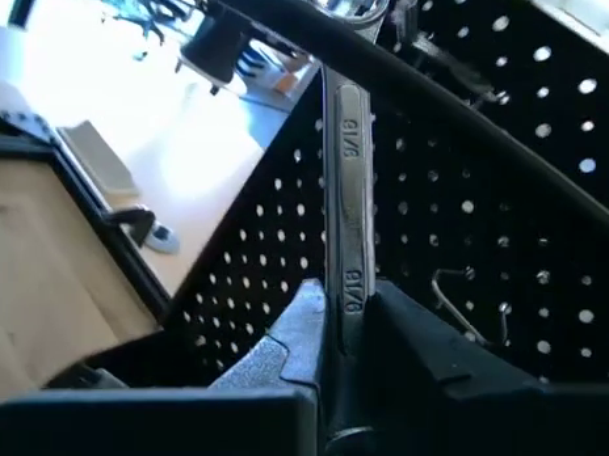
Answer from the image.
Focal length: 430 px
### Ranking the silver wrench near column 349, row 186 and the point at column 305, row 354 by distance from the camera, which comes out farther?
the silver wrench near column 349, row 186

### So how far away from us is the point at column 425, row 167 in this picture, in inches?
Its depth is about 8.8 inches.

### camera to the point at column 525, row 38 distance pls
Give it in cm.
The point at column 525, row 38 sits about 19.4 centimeters away.

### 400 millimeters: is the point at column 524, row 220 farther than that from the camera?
nope

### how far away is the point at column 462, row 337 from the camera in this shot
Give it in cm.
The camera is 7.3 centimeters from the point at column 462, row 337.

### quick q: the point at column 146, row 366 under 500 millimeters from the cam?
yep

